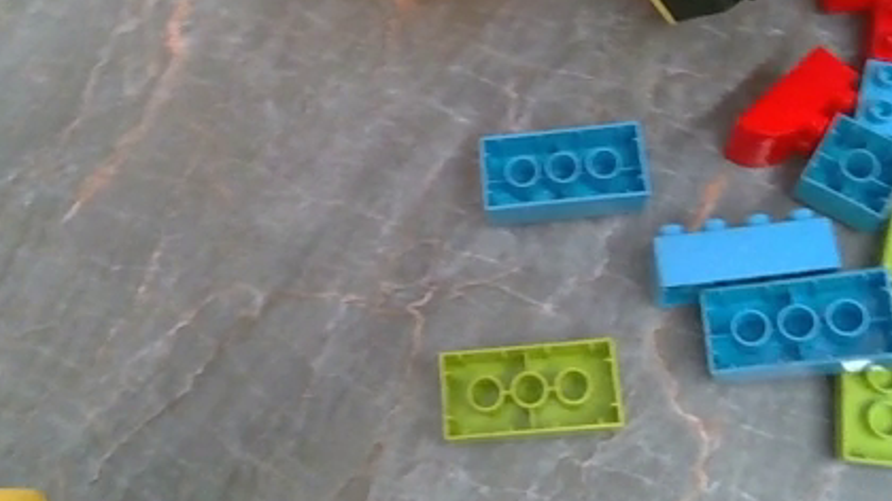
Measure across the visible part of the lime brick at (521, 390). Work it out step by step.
Real size ~ 6.8 cm
Edge pixels: (440, 396), (620, 384)
Apparent size = sqrt((620 - 440)**2 + (396 - 384)**2) = 180 px
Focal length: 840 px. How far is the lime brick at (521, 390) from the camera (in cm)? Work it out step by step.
Depth = focal length * real size / apparent size = 840 * 6.8 / 180 = 31.7 cm
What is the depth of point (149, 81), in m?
0.40
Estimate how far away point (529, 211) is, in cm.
33.3
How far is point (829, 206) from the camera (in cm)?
32.2
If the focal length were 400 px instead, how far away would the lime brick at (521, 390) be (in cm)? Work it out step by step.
Depth = focal length * real size / apparent size = 400 * 6.8 / 180 = 15.1 cm
